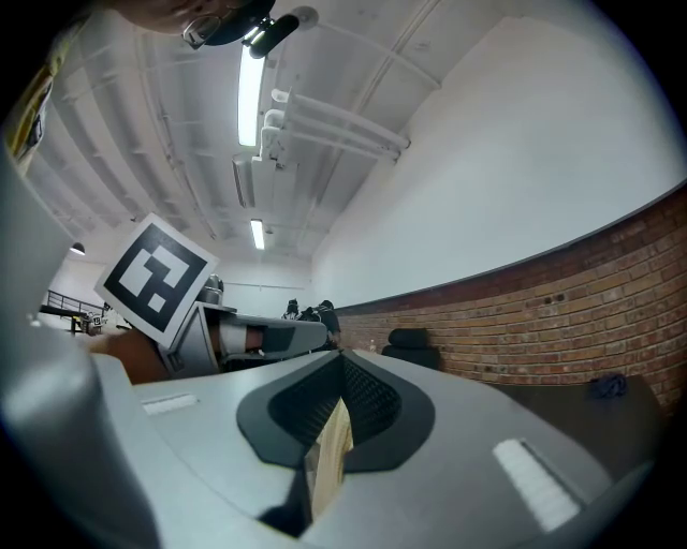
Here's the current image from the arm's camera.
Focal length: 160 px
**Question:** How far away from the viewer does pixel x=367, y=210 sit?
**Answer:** approximately 2.05 metres

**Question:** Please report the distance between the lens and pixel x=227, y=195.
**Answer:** approximately 2.61 metres

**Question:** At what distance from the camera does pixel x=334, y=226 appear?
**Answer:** approximately 3.25 metres

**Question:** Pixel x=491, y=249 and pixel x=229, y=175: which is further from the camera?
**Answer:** pixel x=229, y=175

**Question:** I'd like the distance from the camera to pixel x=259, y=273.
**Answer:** approximately 4.24 metres

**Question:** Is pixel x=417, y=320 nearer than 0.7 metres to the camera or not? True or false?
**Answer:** false

